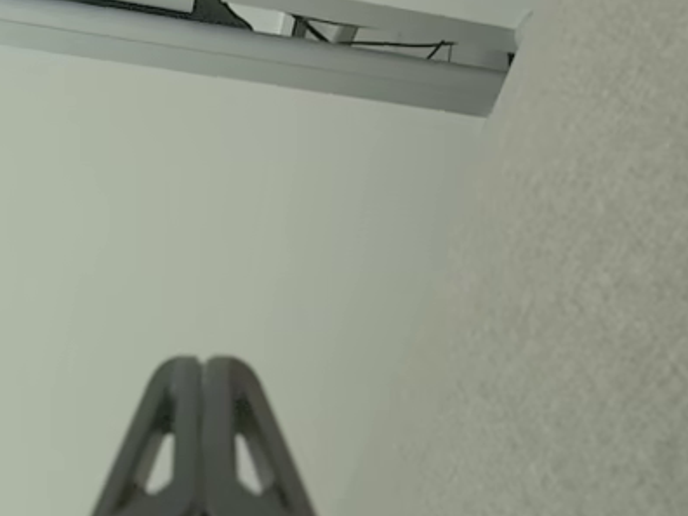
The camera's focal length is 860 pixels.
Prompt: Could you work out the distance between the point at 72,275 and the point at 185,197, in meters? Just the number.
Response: 0.132

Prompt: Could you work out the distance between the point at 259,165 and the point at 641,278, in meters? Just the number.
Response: 0.507

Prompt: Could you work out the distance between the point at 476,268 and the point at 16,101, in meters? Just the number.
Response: 0.452

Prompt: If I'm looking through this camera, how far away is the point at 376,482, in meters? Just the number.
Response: 0.448

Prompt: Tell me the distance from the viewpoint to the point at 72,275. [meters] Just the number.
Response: 0.753

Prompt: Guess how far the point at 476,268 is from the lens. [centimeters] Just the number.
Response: 37.3

